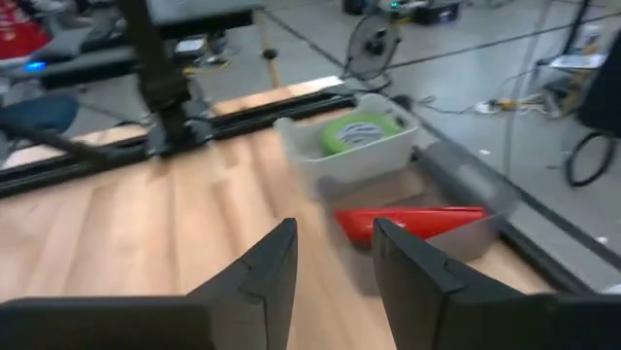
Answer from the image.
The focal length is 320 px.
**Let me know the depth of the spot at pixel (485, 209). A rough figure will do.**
The spot at pixel (485, 209) sits 14 in from the camera.

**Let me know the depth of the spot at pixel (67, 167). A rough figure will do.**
The spot at pixel (67, 167) sits 23 in from the camera.

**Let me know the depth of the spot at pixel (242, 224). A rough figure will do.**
The spot at pixel (242, 224) sits 18 in from the camera.

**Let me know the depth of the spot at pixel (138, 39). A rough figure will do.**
The spot at pixel (138, 39) sits 19 in from the camera.

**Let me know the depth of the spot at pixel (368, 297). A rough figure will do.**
The spot at pixel (368, 297) sits 14 in from the camera.

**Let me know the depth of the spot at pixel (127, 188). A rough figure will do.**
The spot at pixel (127, 188) sits 21 in from the camera.

